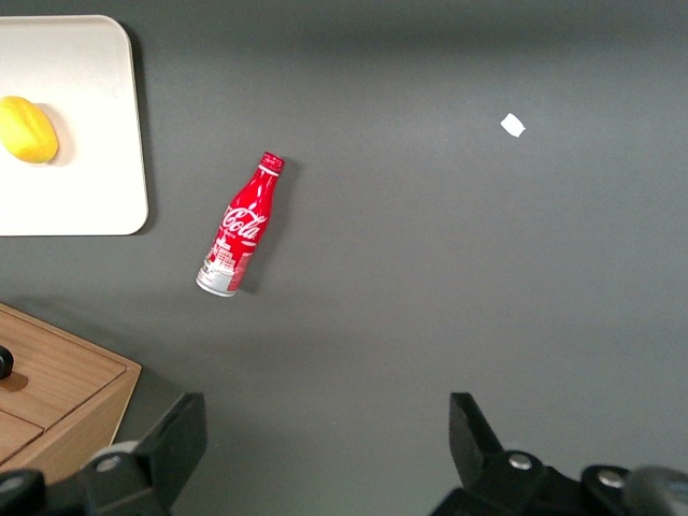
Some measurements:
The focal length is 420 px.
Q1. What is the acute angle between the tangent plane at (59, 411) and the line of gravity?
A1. 0°

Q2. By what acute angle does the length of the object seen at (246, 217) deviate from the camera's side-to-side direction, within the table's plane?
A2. 63°

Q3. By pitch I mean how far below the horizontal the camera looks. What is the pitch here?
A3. 80°

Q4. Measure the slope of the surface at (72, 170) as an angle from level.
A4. 0°

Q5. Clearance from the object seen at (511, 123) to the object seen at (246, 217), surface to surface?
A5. 10.9 inches

